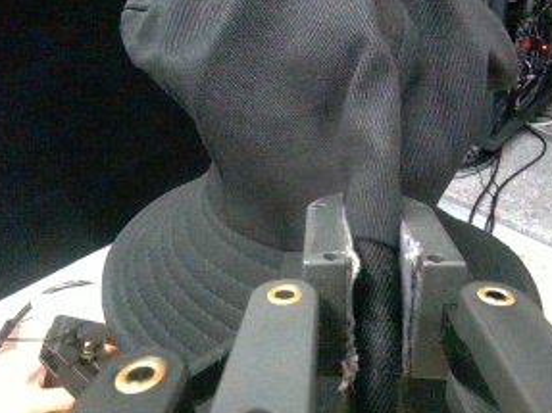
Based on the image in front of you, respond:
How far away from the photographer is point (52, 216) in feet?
4.079

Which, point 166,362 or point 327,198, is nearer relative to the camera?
point 166,362

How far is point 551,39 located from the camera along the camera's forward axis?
1.796 m

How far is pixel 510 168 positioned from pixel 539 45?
2.140ft

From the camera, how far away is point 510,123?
5.928ft

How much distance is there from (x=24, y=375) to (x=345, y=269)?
45.2 centimetres

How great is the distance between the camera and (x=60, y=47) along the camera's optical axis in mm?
1100

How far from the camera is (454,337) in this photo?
70 mm

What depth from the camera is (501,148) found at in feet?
5.837

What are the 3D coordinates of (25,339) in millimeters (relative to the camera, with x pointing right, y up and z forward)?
(-280, -151, 503)

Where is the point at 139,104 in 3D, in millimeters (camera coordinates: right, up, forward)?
(-393, 297, 1276)

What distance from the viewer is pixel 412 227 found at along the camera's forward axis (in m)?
0.088

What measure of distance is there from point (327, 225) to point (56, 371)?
415 millimetres

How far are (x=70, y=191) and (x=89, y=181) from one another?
0.183ft

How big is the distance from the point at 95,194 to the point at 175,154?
0.271 m

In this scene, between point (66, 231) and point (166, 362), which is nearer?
point (166, 362)

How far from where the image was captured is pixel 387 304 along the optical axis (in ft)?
0.293

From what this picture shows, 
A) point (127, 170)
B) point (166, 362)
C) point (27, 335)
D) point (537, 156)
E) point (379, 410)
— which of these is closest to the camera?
point (166, 362)

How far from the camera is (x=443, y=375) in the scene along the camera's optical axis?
79mm

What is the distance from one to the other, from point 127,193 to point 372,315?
135.0 centimetres

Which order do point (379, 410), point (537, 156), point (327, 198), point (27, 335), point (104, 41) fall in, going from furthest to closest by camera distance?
1. point (537, 156)
2. point (104, 41)
3. point (27, 335)
4. point (327, 198)
5. point (379, 410)

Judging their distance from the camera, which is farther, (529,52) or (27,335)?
(529,52)

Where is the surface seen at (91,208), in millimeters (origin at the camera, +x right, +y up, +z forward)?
(-539, -6, 1302)
